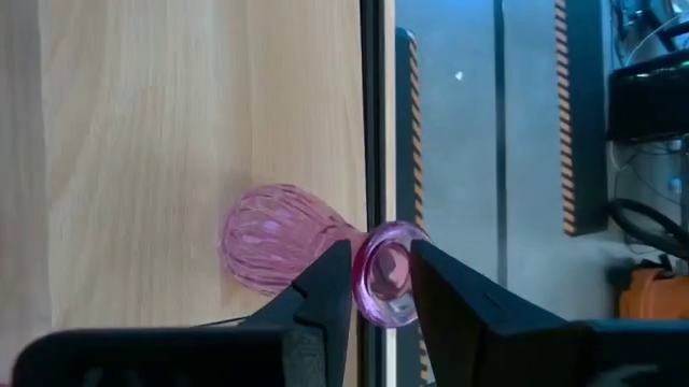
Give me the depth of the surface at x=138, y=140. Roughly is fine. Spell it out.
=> twenty centimetres
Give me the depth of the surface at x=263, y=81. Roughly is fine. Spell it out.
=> twenty-four centimetres
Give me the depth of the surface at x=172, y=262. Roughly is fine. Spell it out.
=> twenty-one centimetres
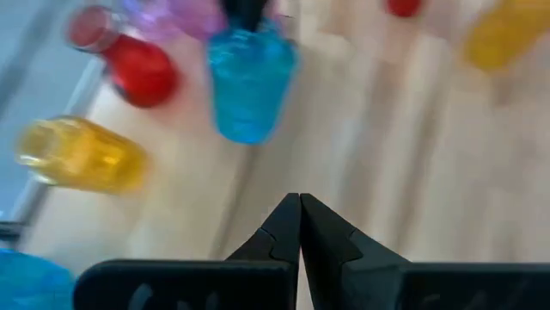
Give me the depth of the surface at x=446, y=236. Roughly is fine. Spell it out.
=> thirty centimetres
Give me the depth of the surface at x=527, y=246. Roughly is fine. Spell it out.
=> twenty-nine centimetres
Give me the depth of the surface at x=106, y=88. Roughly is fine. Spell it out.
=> thirty-two centimetres
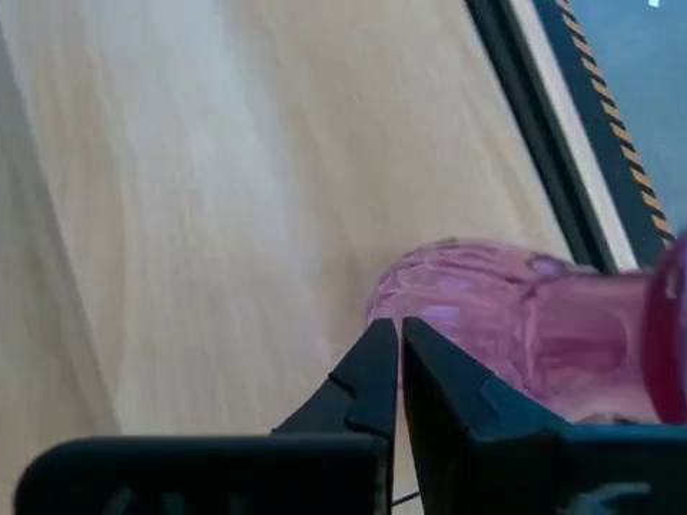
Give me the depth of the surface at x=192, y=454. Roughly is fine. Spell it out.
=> three centimetres
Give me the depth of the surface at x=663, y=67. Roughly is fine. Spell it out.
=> one hundred twenty-three centimetres
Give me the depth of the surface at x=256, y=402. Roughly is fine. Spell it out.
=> eighteen centimetres
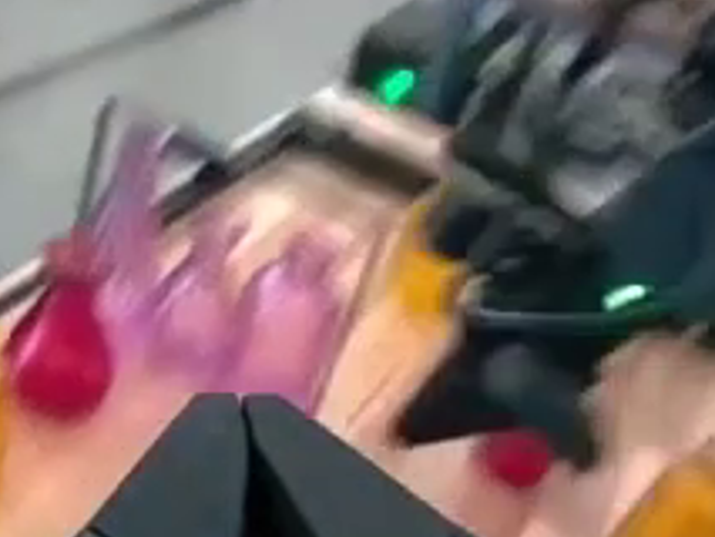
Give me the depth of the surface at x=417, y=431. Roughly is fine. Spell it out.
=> fifty-seven centimetres
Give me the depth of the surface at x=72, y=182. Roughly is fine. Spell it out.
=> two hundred sixty-one centimetres
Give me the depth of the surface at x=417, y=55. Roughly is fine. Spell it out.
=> two hundred sixty-one centimetres
